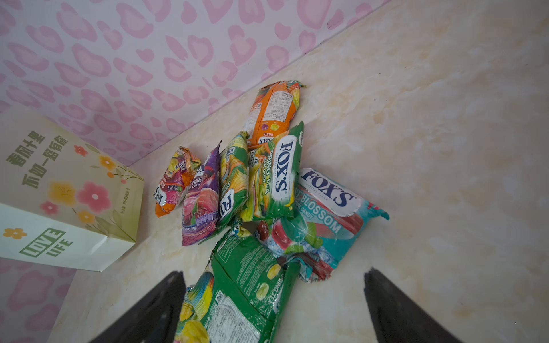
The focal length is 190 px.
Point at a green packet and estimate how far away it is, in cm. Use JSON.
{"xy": [235, 301], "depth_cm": 23.0}
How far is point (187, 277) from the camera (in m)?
0.341
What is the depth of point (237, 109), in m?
0.494
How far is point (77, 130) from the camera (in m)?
0.616
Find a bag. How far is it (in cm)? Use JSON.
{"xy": [315, 237], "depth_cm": 21.3}
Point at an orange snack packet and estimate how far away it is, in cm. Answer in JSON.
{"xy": [275, 106], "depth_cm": 35.7}
